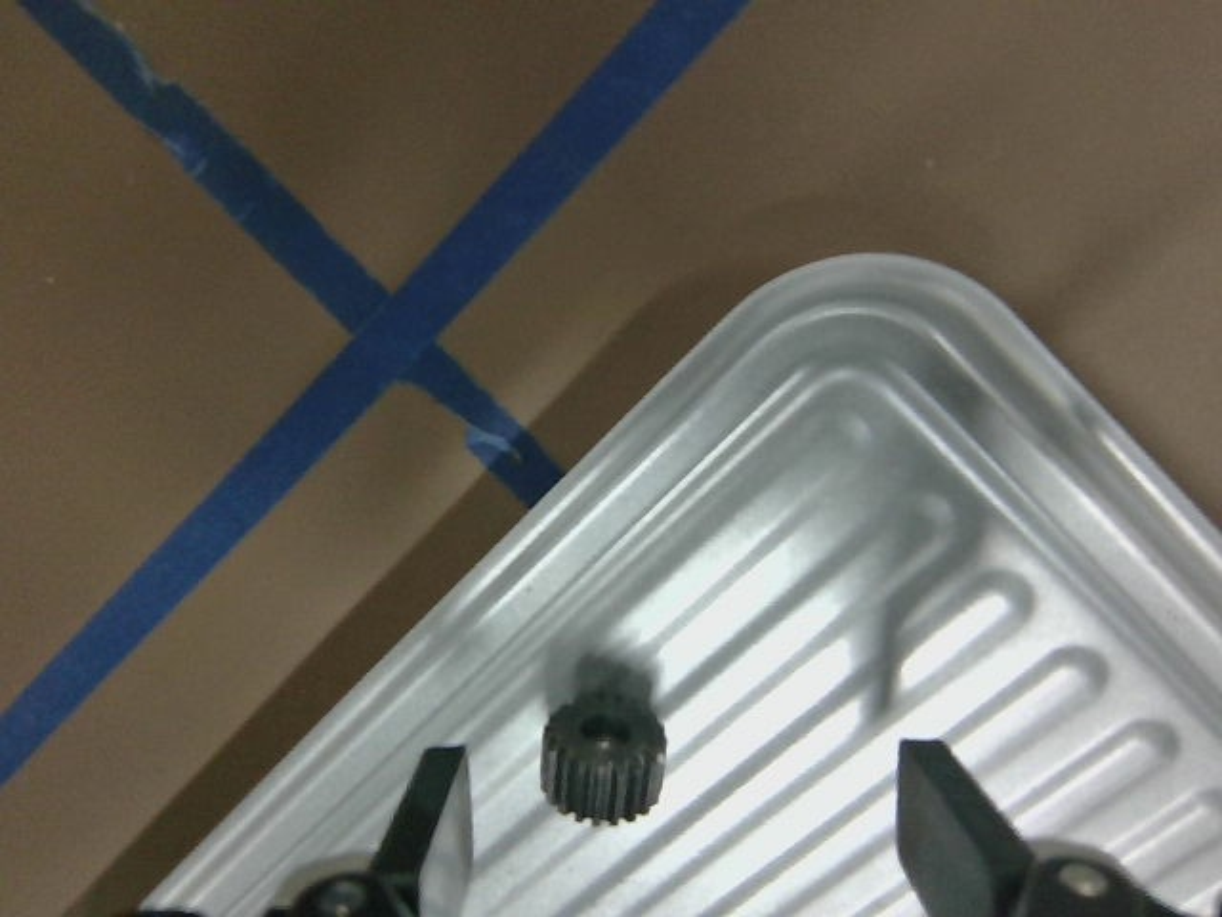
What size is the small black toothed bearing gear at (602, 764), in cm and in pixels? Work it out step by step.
Real size ≈ 2.2 cm
Edge pixels: (596, 822), (610, 691)
Size in the image = √((610 - 596)² + (822 - 691)²) = 132 px
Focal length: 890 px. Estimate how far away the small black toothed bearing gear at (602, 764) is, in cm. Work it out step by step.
Distance = focal length · real size / size in the image = 890 · 2.2 / 132 = 14.8 cm
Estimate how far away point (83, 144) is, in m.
0.143
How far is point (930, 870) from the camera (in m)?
0.135
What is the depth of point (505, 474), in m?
0.153
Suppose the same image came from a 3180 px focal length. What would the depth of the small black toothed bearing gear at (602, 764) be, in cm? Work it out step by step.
Distance = focal length · real size / size in the image = 3180 · 2.2 / 132 = 53.0 cm
